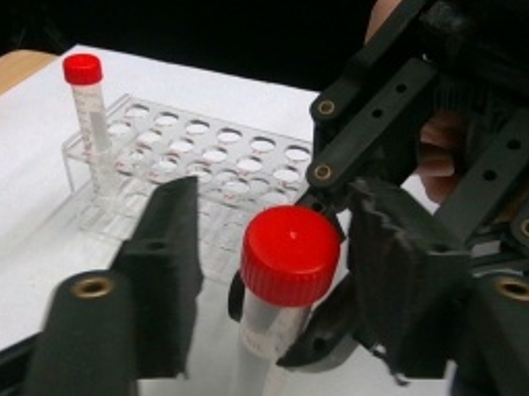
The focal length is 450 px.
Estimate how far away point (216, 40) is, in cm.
104.7
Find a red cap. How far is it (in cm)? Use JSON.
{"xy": [291, 251], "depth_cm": 9.3}
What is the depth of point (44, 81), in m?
0.49
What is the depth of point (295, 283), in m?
0.09
